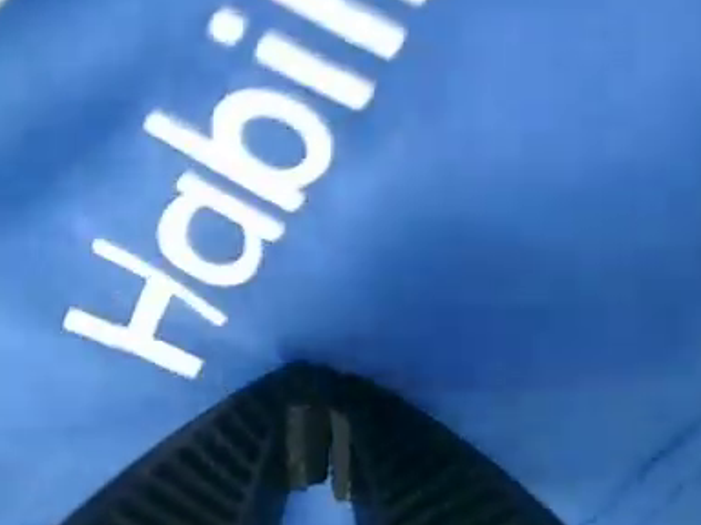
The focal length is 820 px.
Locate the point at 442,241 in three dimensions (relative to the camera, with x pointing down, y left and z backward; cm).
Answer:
(-0.3, -1.3, -11.2)

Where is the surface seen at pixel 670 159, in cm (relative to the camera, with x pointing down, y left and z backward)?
(-1.3, -4.0, -10.0)

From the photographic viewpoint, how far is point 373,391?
0.121 meters

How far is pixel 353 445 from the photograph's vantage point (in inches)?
4.35

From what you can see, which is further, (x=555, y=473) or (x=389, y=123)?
(x=555, y=473)

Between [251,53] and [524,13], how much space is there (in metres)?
0.034

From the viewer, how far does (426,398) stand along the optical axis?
0.419 feet

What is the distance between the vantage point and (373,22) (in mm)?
100

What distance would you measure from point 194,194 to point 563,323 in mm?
55

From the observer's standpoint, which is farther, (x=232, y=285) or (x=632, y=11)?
(x=232, y=285)

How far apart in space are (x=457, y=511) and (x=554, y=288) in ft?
0.112

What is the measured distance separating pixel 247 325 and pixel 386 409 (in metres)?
0.027

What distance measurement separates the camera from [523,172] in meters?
0.105

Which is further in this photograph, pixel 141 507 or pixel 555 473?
pixel 555 473

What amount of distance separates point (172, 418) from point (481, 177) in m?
0.064

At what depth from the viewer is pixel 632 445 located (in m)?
0.123

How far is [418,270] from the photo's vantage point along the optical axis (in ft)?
0.379

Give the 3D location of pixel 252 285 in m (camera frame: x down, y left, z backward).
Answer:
(0.003, 0.015, -0.124)

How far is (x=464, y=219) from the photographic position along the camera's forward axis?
11.0 cm

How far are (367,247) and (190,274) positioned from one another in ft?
0.092

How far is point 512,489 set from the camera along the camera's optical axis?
3.90 inches
